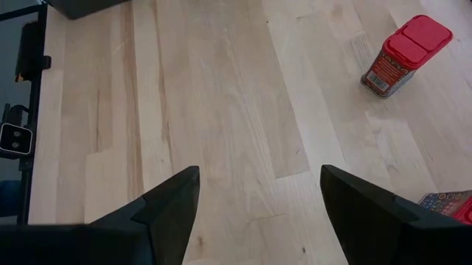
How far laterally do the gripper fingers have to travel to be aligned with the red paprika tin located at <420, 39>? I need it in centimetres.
Around 20 cm right.
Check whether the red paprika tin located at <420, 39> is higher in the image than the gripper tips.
Yes.
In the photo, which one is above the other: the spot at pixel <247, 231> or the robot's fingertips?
In the photo, the robot's fingertips are above the spot at pixel <247, 231>.
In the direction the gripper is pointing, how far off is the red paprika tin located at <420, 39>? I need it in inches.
Still 7 in.
